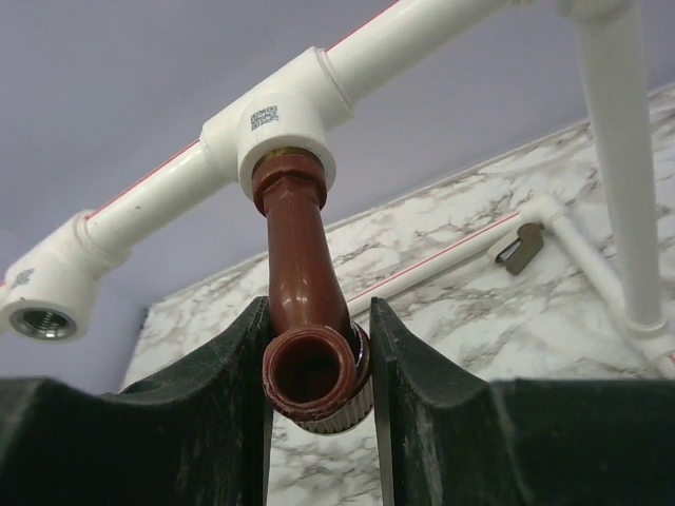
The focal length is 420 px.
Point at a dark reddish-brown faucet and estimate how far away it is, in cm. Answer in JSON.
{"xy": [317, 361], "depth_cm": 10.7}
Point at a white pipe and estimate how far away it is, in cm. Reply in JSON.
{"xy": [399, 37], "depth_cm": 15.7}
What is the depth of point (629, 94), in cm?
18.7
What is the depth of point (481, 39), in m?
0.510
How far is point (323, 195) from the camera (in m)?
0.147
